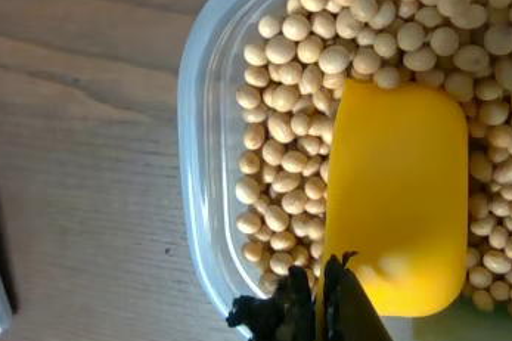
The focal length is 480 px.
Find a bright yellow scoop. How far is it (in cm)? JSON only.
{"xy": [397, 191], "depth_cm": 11.5}
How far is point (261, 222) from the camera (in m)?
0.14
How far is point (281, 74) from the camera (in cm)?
12.5
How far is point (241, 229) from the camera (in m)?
0.14
